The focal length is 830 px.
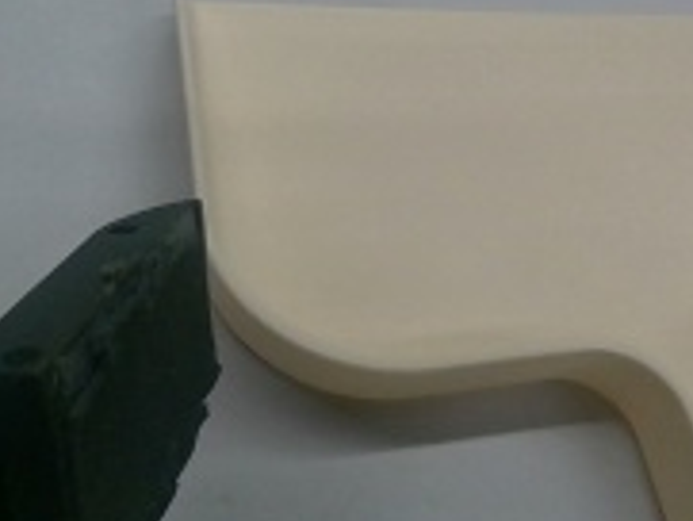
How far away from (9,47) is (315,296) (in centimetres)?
8.6

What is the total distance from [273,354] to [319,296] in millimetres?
20

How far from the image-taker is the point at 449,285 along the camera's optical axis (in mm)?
163

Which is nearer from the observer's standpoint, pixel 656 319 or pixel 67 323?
pixel 67 323

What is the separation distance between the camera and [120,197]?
0.163 m

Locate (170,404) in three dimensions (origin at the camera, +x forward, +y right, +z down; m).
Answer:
(0.088, -0.018, 0.015)

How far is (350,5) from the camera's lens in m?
0.205

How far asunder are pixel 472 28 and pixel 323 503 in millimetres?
126

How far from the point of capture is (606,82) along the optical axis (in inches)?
8.03

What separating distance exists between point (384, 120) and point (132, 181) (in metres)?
0.056

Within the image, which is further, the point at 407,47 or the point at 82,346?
the point at 407,47

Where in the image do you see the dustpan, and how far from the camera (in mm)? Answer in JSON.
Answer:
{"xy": [526, 181], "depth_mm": 181}

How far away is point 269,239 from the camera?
0.532 feet

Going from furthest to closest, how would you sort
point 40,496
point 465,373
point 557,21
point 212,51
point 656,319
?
point 557,21
point 212,51
point 656,319
point 465,373
point 40,496

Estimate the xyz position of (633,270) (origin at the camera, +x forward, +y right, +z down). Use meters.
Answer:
(0.172, 0.061, 0.002)

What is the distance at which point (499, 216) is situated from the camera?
0.571ft

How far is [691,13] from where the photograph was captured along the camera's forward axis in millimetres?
228

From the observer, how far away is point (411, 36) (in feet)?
0.662
